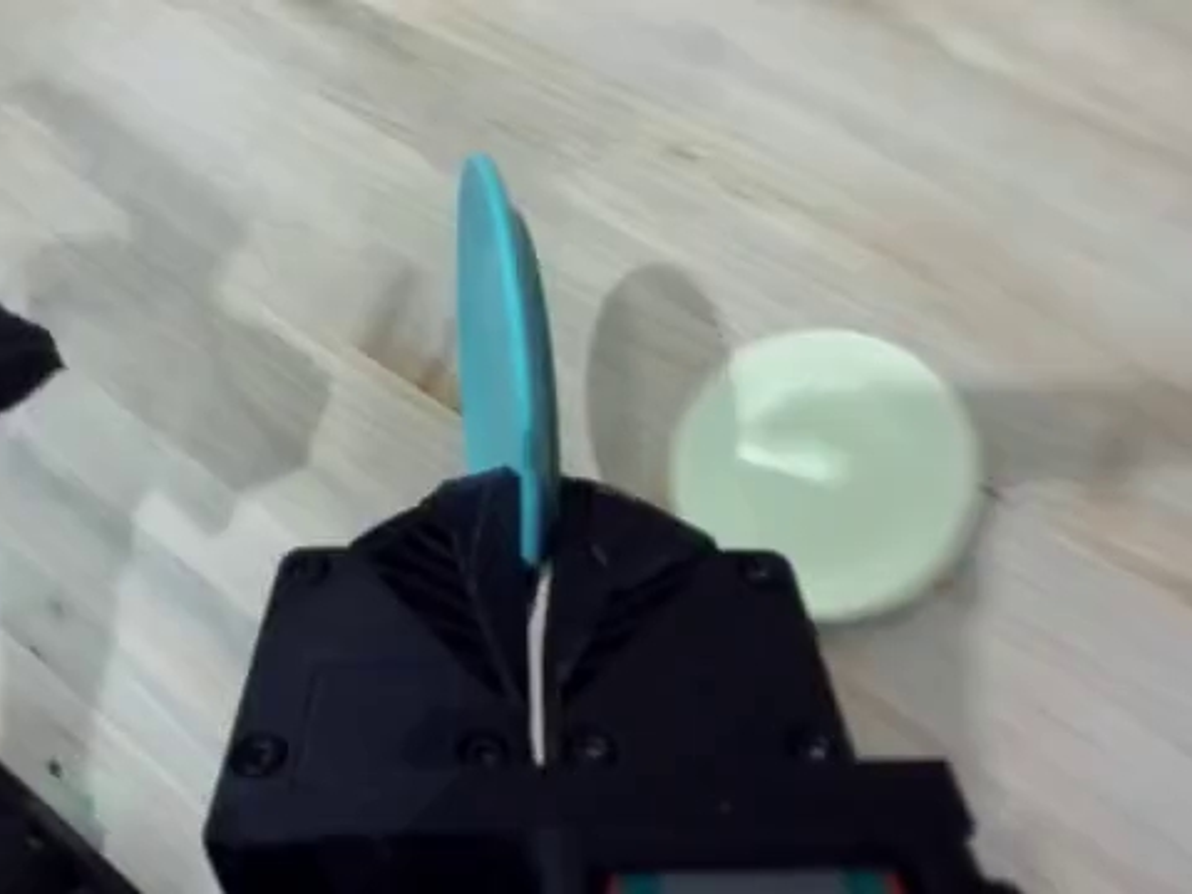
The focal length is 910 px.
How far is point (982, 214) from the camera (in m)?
0.349
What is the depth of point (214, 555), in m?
0.443
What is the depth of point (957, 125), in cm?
35.1
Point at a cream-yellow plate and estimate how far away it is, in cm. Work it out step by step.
Position in the image: (828, 445)
Opposite edges: (719, 374), (956, 558)
Span in pixels = √((956 − 719)² + (558 − 374)²) = 300 px
Actual span ≈ 11.4 cm
Depth = focal length × actual span / span in pixels = 910 × 11.4 / 300 = 34.6 cm
